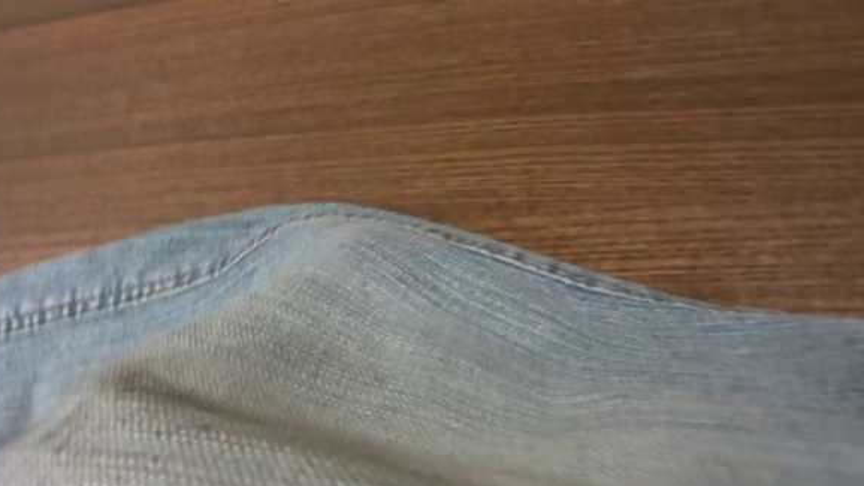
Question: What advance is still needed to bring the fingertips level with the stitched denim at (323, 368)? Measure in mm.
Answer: 32

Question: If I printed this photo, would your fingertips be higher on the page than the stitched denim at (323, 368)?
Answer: no

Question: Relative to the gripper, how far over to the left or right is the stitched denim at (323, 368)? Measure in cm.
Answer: 1.5 left

